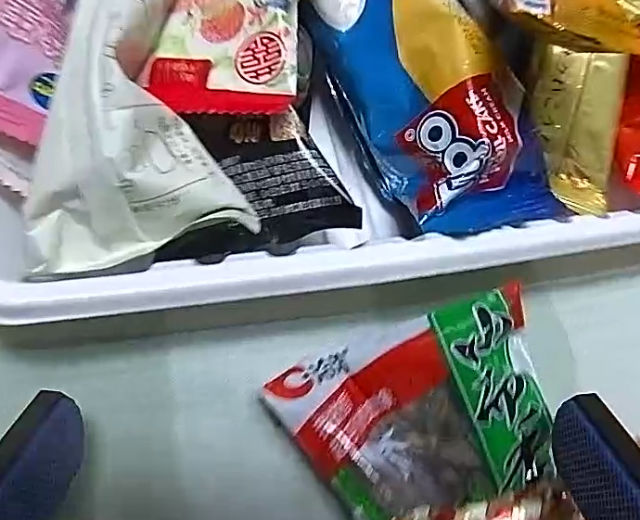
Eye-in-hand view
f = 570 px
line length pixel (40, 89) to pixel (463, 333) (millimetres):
119
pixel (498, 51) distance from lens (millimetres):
155
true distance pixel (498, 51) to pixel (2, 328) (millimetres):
157
